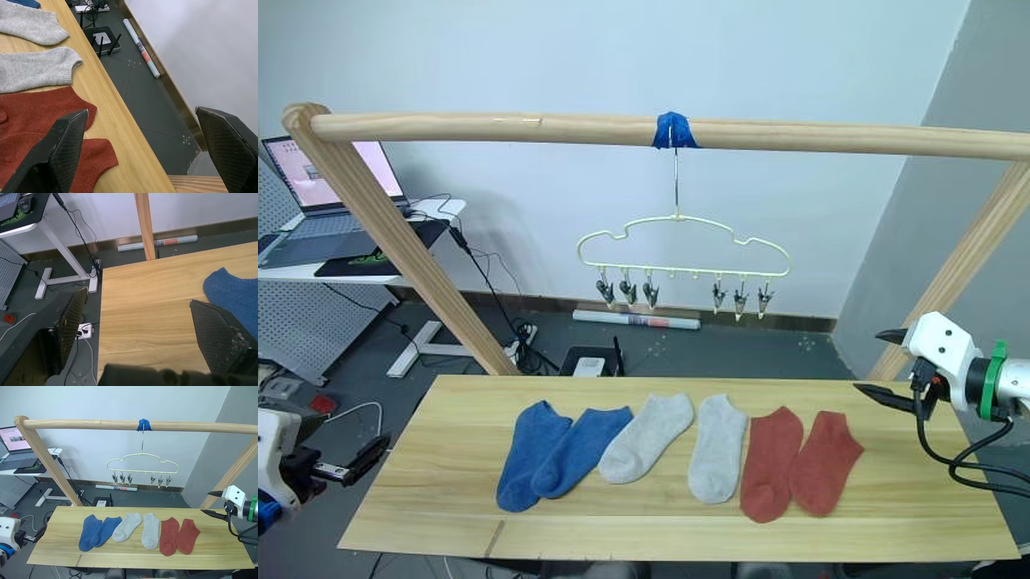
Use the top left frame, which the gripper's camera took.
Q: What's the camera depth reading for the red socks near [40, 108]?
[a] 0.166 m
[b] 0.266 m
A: b
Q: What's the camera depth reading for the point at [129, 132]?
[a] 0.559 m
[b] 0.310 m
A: b
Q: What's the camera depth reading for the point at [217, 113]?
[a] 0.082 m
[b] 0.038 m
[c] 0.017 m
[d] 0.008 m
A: a
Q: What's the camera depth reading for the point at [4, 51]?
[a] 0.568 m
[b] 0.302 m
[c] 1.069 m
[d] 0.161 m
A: b
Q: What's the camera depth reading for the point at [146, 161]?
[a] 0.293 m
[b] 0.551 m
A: a
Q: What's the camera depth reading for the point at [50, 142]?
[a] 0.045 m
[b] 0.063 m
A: b
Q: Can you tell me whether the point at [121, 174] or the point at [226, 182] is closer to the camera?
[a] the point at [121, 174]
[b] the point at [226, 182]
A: b
